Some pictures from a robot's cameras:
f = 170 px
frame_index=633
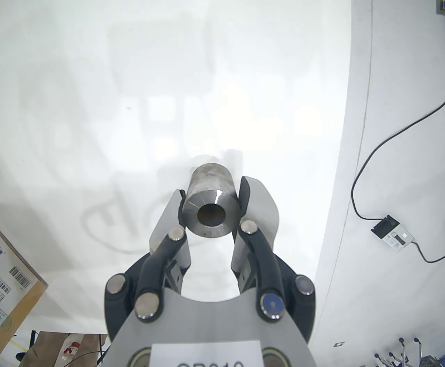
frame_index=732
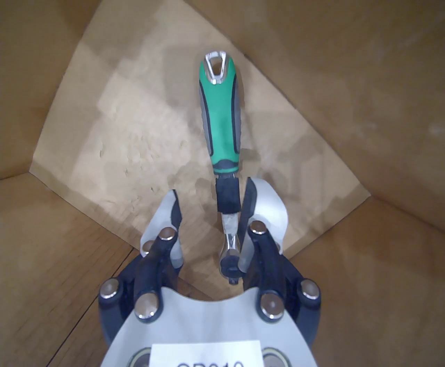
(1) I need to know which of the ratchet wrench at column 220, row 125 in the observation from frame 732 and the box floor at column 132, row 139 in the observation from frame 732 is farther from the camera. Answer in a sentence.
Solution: Of the ratchet wrench at column 220, row 125 in the observation from frame 732 and the box floor at column 132, row 139 in the observation from frame 732, the more remote from the camera is the box floor.
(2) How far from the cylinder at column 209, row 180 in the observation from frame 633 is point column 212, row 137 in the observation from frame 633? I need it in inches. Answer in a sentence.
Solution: A string stretched from point column 212, row 137 in the observation from frame 633 to the cylinder at column 209, row 180 in the observation from frame 633 would measure 1.7in.
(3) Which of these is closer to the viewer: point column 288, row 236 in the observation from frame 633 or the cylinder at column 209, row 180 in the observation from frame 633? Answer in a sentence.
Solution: Between point column 288, row 236 in the observation from frame 633 and the cylinder at column 209, row 180 in the observation from frame 633, the one closer to the camera is the cylinder at column 209, row 180 in the observation from frame 633.
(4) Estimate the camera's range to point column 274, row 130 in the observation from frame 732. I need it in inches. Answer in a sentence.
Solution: Point column 274, row 130 in the observation from frame 732 appears at a camera distance of 5.6in.
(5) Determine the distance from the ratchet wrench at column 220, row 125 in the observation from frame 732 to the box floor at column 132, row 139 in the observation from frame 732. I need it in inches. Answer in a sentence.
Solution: The Euclidean distance from the ratchet wrench at column 220, row 125 in the observation from frame 732 to the box floor at column 132, row 139 in the observation from frame 732 measures 3.4in.
